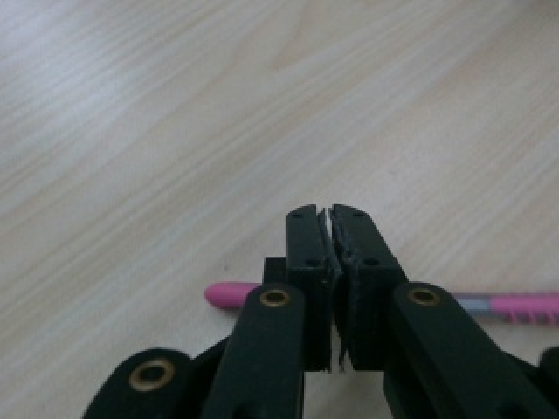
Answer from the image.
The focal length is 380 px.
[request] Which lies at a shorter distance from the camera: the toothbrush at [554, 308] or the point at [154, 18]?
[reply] The toothbrush at [554, 308] is in front.
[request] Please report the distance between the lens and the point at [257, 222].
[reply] Depth: 13.5 centimetres.
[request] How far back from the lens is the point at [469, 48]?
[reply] 15.7 centimetres, roughly.
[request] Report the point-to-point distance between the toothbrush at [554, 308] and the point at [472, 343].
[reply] Best guess: 6.9 centimetres.
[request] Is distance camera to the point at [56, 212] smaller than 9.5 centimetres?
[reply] no
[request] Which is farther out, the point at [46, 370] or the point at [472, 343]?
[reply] The point at [46, 370] is the farther one.
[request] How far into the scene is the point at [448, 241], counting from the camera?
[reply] The point at [448, 241] sits about 12.2 centimetres away.
